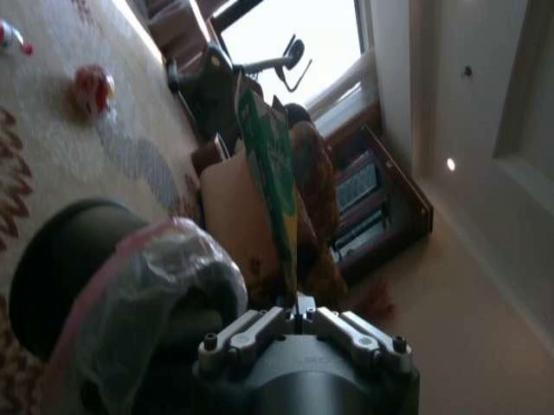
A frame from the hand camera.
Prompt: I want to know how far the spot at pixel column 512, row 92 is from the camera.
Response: 226.8 centimetres

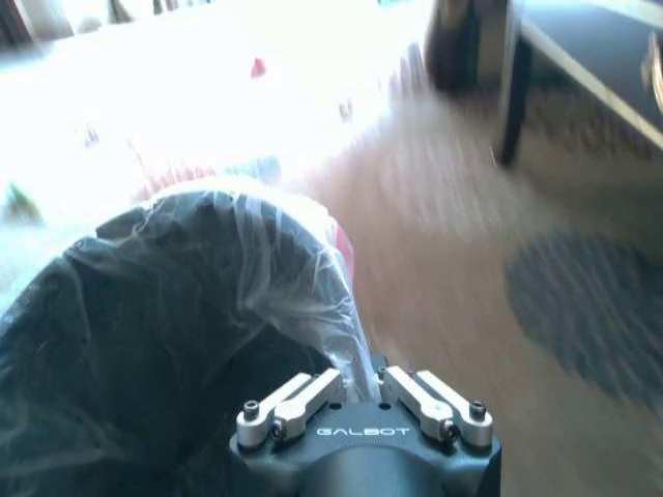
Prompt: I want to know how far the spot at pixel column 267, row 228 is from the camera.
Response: 23.4 centimetres

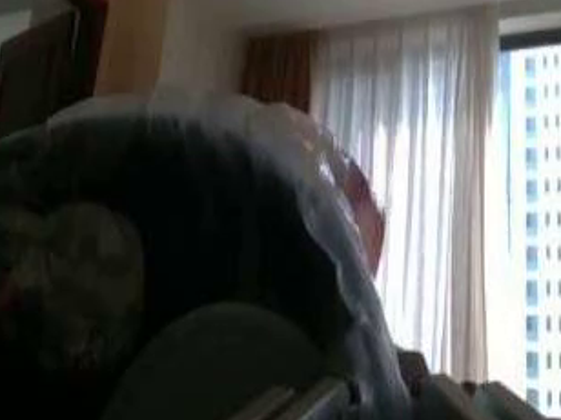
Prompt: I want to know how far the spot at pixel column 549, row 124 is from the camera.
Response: 342.0 centimetres

